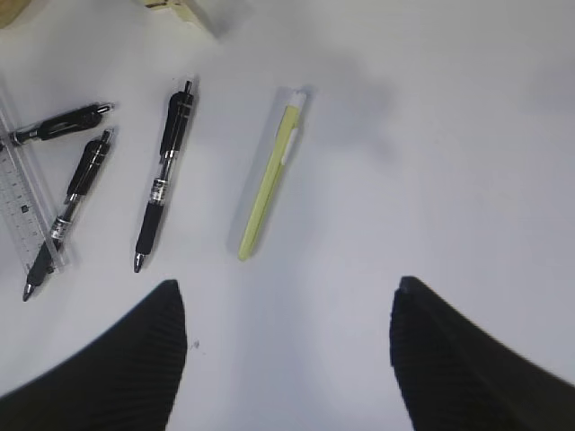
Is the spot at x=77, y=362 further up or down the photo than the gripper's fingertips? down
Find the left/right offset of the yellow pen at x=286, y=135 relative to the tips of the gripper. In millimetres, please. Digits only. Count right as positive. +5
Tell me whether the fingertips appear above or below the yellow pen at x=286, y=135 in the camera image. below
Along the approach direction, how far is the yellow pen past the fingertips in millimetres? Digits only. 200
